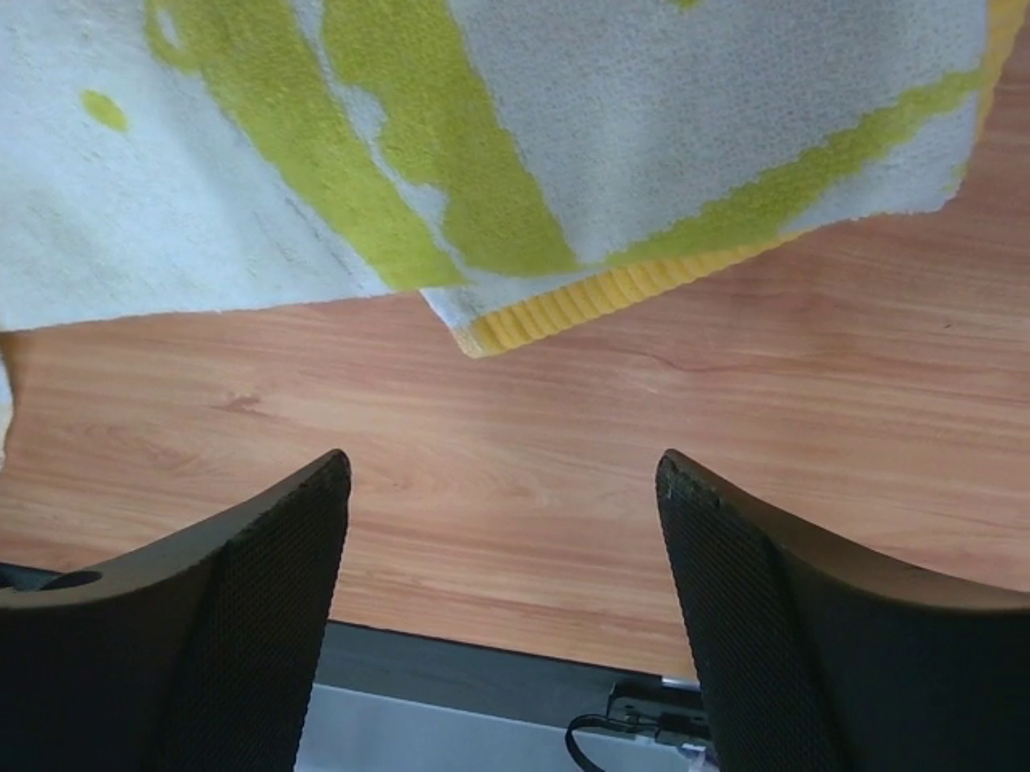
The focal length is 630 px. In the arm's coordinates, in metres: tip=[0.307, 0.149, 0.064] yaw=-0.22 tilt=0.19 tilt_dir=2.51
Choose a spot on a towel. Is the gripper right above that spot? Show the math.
Towel: pixel (538, 164)
Going straight down, the gripper lands at: (529, 349)
Offset right in the picture ≈ 0.003 m
Offset up in the picture ≈ 0.065 m
Picture right, in the arm's axes = (cos(yaw), sin(yaw)) = (cos(-0.22), sin(-0.22)) = (0.976, -0.218)
Picture up, in the arm's axes = (-sin(yaw), cos(yaw)) = (0.218, 0.976)
Move = offset right · picture right + offset up · picture up = 0.003 · (0.976, -0.218) + 0.065 · (0.218, 0.976) = (0.017, 0.063) m
Goal = tip + move = (0.307, 0.149) + (0.017, 0.063) = (0.324, 0.212) m
Length of the move = √(0.017² + 0.063²) = 0.065 m
Lined up (within 0.02 m)? 0.065 ≥ 0.02, so no
